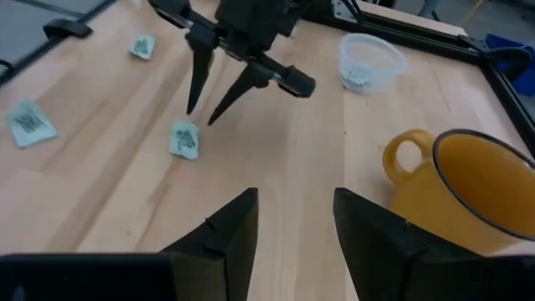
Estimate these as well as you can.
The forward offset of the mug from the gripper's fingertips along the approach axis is 6.1 in.
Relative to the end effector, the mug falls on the right.
